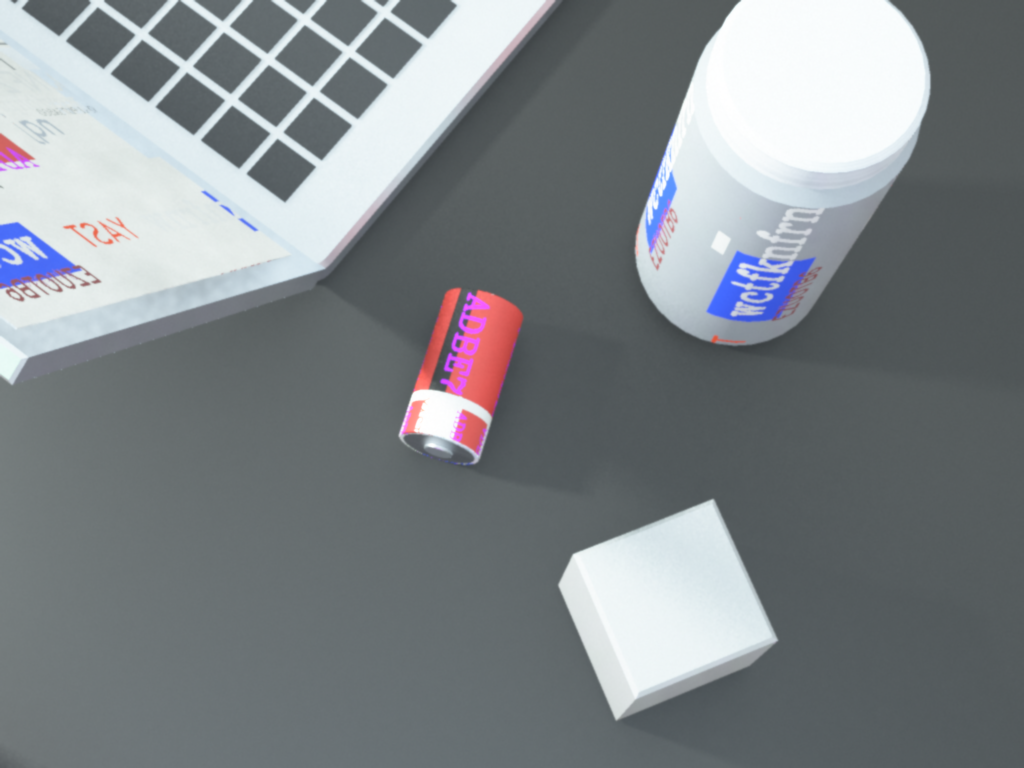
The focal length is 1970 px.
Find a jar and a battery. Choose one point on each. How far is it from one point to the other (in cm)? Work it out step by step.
Jar: at (779, 162), depth ~ 51.8 cm
Battery: at (461, 376), depth ~ 61.0 cm
Offset in the image plane ~ 10.3 cm
Depth offset = 61.0 - 51.8 = 9.2 cm
Total distance = sqrt(offset in the image plane**2 + depth offset**2) = sqrt(10.3**2 + 9.2**2) = 13.8 cm
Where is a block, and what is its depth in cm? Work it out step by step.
Position in the image: (665, 609)
Opposite edges: (634, 531), (698, 686)
Size in the image = sqrt((698 - 634)**2 + (686 - 531)**2) = 168 px
Physical size ~ 5.2 cm
Depth = focal length * physical size / size in the image = 1970 * 5.2 / 168 = 61.0 cm
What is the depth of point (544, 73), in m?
0.67
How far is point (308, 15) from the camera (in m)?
0.66
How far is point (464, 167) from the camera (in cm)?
66.0
